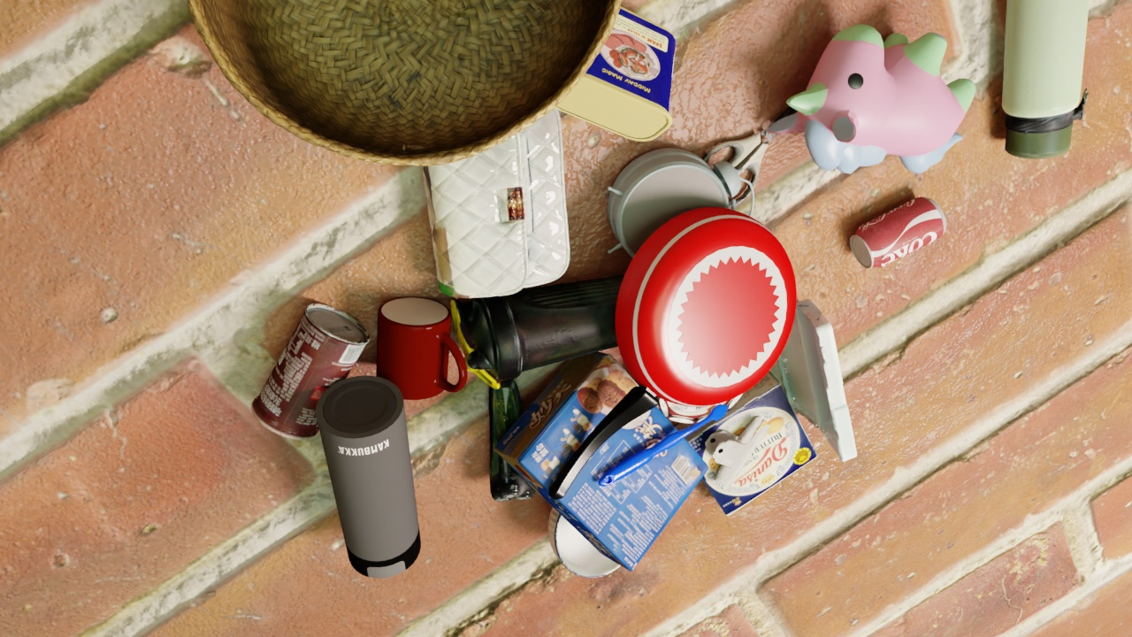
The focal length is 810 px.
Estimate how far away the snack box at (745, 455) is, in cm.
102.7
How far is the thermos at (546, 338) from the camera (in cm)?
85.5
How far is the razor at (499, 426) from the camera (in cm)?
91.9
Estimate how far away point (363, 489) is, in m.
0.81
